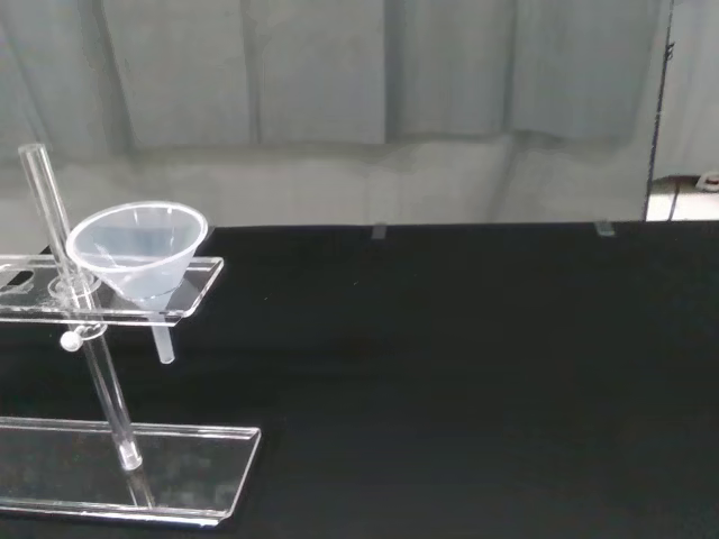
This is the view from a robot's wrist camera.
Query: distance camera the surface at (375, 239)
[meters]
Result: 0.916 meters.
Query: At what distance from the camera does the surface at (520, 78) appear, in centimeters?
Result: Its depth is about 119.2 centimeters.
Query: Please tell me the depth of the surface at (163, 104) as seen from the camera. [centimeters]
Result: Around 124.8 centimeters.
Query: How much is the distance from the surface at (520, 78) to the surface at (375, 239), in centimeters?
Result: Close to 47.6 centimeters.
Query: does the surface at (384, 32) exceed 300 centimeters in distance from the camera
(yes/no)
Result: no
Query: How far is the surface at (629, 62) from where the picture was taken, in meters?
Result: Around 1.158 meters.
